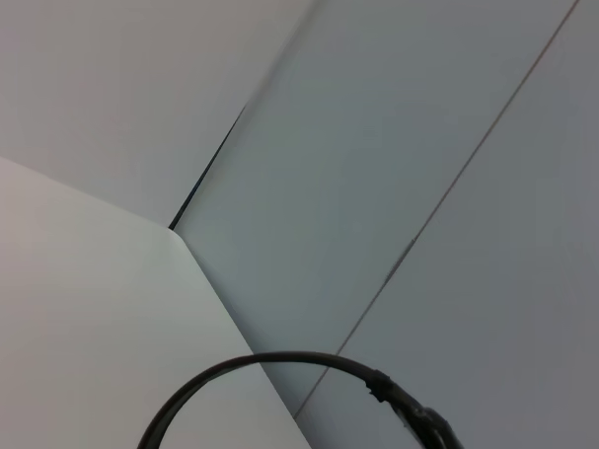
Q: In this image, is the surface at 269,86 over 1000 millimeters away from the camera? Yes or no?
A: no
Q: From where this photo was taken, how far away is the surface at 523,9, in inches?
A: approx. 21.4 inches
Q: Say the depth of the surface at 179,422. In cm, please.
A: approx. 44.0 centimeters
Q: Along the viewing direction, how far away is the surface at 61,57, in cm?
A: approx. 68.9 centimeters
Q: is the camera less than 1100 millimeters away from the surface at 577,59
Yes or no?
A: yes
